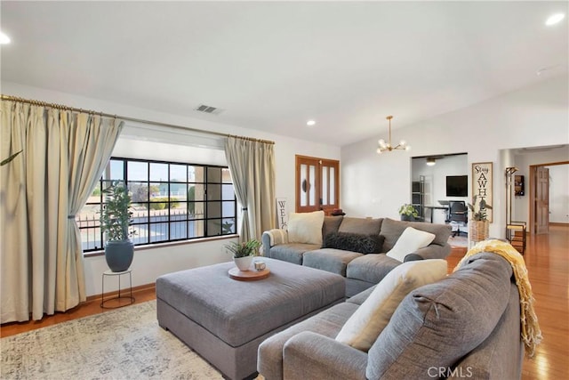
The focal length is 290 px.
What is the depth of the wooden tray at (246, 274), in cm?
258.8
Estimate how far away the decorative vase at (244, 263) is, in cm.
268.8
